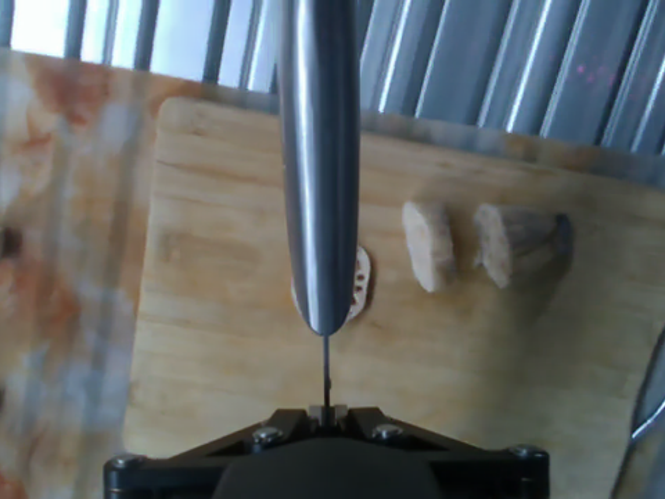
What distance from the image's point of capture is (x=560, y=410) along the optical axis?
16.53 inches

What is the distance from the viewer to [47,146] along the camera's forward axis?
1.259ft

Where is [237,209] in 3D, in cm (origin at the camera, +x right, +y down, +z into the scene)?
(-5.7, -2.4, 37.8)

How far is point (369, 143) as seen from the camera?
37.1 cm

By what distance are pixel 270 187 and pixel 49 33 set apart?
0.512 feet

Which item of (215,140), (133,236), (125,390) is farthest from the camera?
(125,390)

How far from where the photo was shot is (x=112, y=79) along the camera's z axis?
374 millimetres

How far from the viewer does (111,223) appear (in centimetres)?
39.7

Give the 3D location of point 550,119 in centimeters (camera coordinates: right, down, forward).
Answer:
(13.5, -8.0, 38.6)

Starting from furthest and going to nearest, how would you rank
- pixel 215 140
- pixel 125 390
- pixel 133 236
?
pixel 125 390 > pixel 133 236 > pixel 215 140

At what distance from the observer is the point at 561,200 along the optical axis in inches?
15.00

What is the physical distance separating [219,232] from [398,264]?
11.2cm

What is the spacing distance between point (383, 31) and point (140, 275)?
0.705 ft

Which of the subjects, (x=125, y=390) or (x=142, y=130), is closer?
(x=142, y=130)

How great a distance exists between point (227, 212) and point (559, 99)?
0.703ft

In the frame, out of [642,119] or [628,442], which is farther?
[628,442]

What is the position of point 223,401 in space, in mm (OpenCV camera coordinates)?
(-71, 99, 411)

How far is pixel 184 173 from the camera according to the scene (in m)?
0.373

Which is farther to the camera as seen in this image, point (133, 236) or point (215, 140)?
point (133, 236)

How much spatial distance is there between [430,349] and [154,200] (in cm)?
19.7

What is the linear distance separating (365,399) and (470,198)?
0.148 metres

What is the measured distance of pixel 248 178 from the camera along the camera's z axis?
1.226 feet

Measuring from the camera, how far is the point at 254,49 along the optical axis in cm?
37.3
